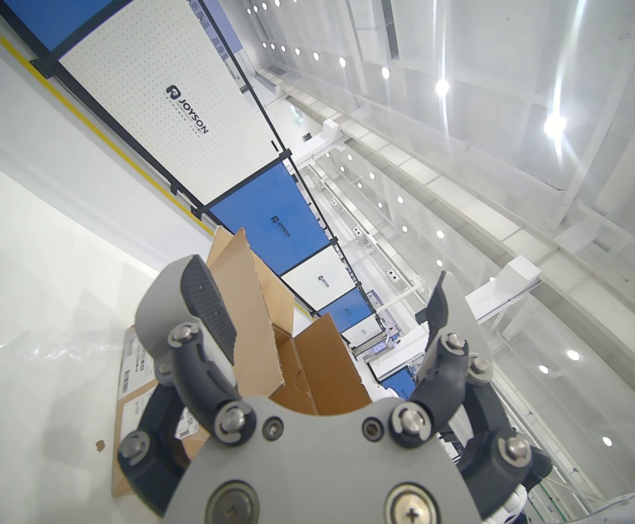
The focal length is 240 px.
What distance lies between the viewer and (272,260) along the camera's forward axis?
3297 mm

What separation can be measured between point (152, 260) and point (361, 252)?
19.889 ft

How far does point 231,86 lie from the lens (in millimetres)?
1844

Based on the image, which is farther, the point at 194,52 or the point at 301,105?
the point at 301,105

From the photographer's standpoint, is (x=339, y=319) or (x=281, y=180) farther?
(x=339, y=319)

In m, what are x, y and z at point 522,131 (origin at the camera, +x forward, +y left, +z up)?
(3.643, -3.215, 2.135)

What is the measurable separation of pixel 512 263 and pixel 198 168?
5.532m

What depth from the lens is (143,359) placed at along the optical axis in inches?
13.16

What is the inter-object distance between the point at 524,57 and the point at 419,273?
4.997m

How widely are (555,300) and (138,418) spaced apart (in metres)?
6.381

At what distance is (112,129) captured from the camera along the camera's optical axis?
1.714 metres

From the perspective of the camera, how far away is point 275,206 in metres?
2.757

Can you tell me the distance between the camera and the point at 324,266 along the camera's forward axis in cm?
376.9

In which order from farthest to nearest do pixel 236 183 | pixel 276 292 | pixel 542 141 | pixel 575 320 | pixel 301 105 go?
pixel 301 105, pixel 575 320, pixel 542 141, pixel 236 183, pixel 276 292

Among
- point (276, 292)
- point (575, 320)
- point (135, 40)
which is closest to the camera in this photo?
point (276, 292)

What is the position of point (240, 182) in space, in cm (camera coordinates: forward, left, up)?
(241.4, 86.6, 81.9)

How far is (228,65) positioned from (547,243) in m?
6.064

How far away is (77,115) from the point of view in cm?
146.7

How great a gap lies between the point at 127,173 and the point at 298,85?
25.476 feet

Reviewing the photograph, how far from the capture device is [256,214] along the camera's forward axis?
8.945 feet

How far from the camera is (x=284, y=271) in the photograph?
3.550m

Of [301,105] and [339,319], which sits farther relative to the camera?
[301,105]

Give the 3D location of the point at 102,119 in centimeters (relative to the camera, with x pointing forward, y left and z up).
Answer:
(165.3, 167.1, 107.0)
